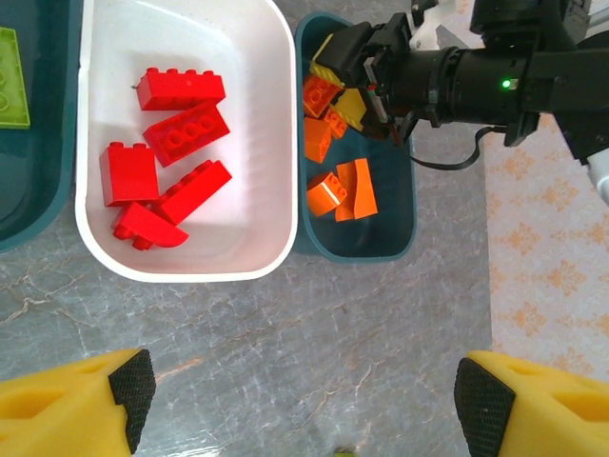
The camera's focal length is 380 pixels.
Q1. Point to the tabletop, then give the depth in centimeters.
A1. 285,332, 37.5 cm

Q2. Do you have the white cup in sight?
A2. No

